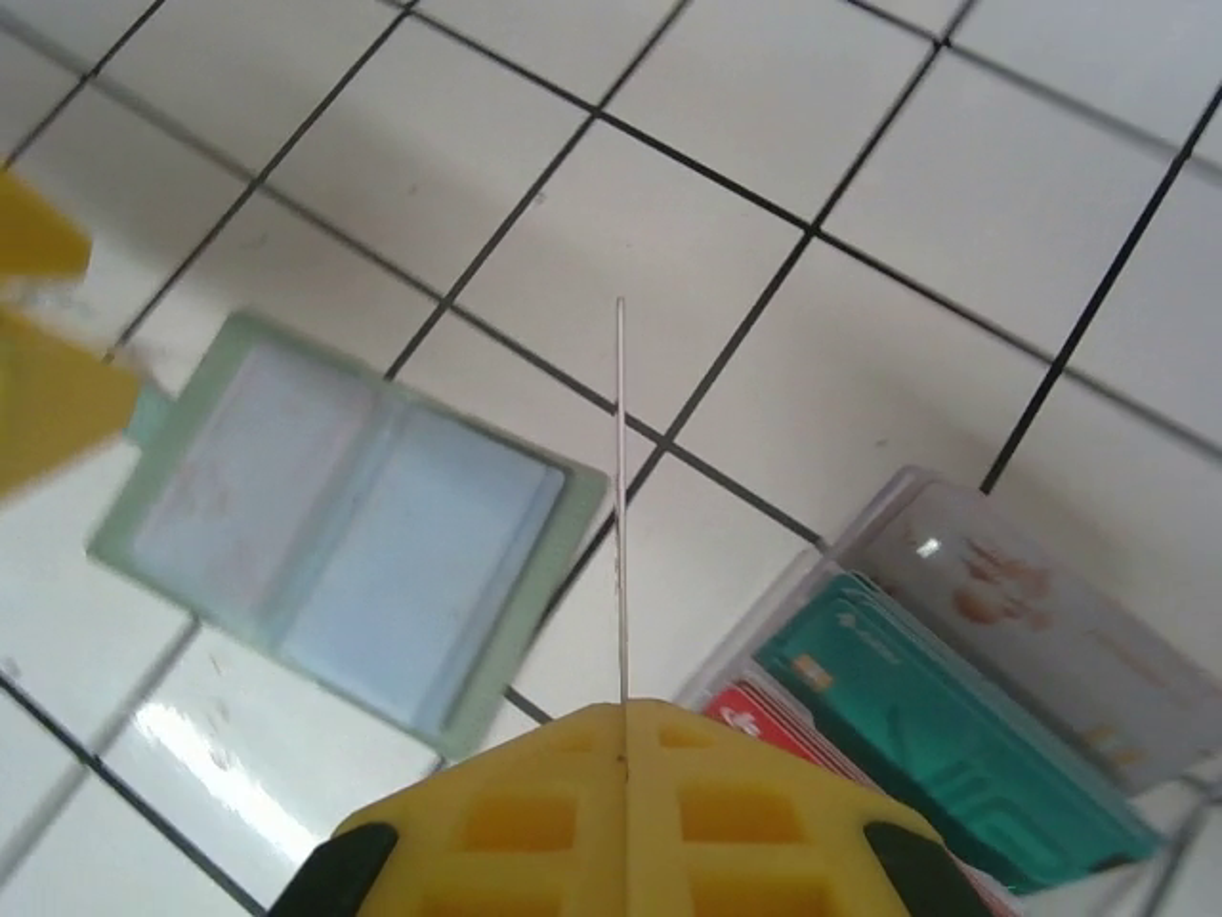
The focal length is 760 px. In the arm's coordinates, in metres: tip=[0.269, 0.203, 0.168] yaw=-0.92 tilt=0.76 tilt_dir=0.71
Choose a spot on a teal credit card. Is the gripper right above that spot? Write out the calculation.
Teal credit card: pixel (1016, 803)
Going straight down, the gripper lands at: (651, 715)
Gap right in the picture ≈ 0.091 m
Gap up in the picture ≈ -0.021 m
Picture right, in the arm's axes = (cos(yaw), sin(yaw)) = (cos(-0.92), sin(-0.92)) = (0.606, -0.796)
Picture up, in the arm's axes = (-sin(yaw), cos(yaw)) = (0.796, 0.606)
Move = gap right * picture right + gap up * picture up = 0.091 * (0.606, -0.796) + (-0.021) * (0.796, 0.606) = (0.038, -0.085) m
Goal = tip + move = (0.269, 0.203) + (0.038, -0.085) = (0.307, 0.118) m
Length of the move = sqrt(0.038^2 + (-0.085)^2) = 0.093 m
Lined up (within 0.02 m)? 0.093 >= 0.02, so no
